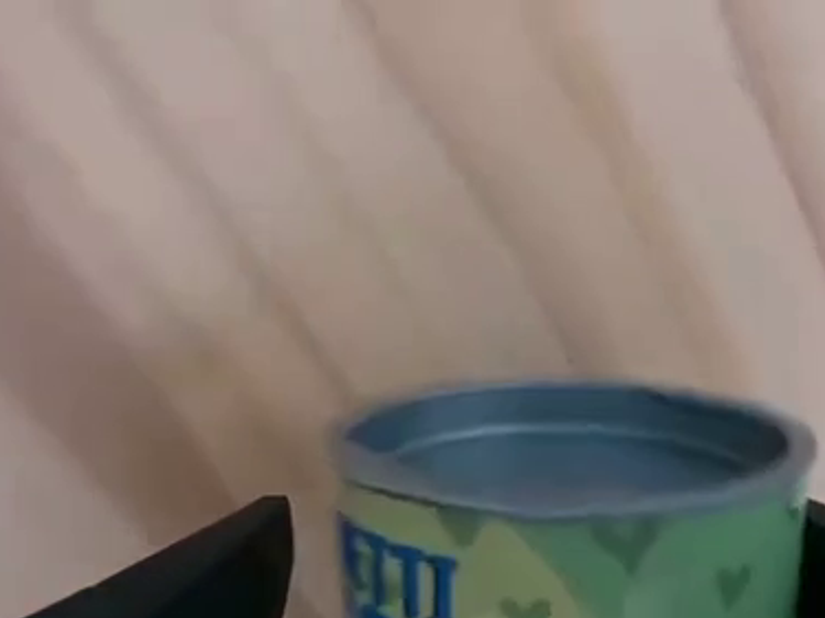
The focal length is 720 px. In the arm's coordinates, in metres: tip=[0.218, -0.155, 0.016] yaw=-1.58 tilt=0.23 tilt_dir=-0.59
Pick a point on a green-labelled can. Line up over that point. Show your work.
Green-labelled can: pixel (573, 577)
Going straight down, the gripper lands at: (544, 522)
Gap right in the image ~ -0.005 m (measured in the arm's xy plane; from this camera angle, the point appears right of the landing spot)
Gap up in the image ~ 0.007 m (measured in the arm's xy plane; from this camera angle, the point appears below the landing spot)
Image right, in the arm's axes = (cos(yaw), sin(yaw)) = (cos(-1.58), sin(-1.58)) = (-0.009, -1.000)
Image up, in the arm's axes = (-sin(yaw), cos(yaw)) = (1.000, -0.009)
Move = gap right * image right + gap up * image up = -0.005 * (-0.009, -1.000) + 0.007 * (1.000, -0.009) = (0.007, 0.005) m
Target = tip + move = (0.218, -0.155) + (0.007, 0.005) = (0.225, -0.150) m
Length of the move = sqrt(0.007**2 + 0.005**2) = 0.009 m
Already lined up (within 0.02 m)? 0.009 < 0.02, so yes
